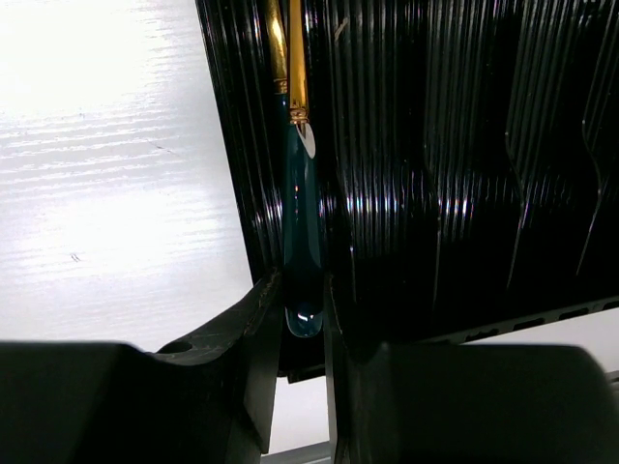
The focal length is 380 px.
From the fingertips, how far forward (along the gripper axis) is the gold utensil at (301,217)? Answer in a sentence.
The gripper's remaining advance to be level with the gold utensil at (301,217) is 0.8 centimetres.
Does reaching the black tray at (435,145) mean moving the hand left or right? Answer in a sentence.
In the photo, the black tray at (435,145) is found to the right of the gripper.
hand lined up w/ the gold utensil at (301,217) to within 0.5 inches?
no
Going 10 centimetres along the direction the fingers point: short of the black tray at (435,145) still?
no
